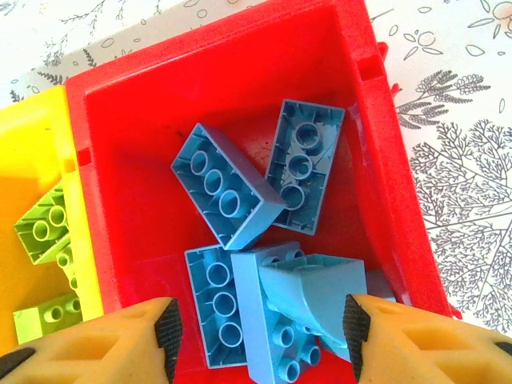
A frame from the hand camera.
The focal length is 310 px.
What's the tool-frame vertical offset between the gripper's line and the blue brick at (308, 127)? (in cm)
up 3.5

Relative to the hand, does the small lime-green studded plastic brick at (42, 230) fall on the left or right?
left

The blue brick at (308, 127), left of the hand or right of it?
right

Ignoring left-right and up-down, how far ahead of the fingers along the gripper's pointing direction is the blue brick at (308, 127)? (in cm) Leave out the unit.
8.5

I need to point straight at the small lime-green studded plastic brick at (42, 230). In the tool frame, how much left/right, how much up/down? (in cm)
left 14.1, down 3.6

